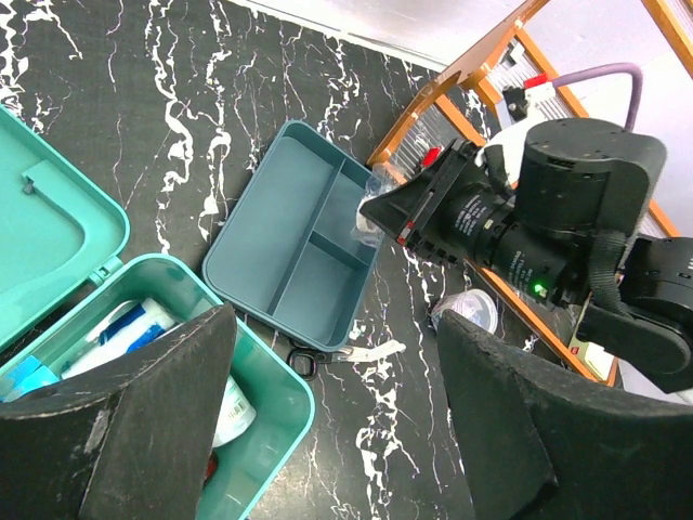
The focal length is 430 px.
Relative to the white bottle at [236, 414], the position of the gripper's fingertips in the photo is higher.
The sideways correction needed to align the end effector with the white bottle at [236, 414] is 3.1 inches to the left.
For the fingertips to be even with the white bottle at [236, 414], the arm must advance 1.6 inches.
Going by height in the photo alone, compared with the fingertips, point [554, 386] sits lower.
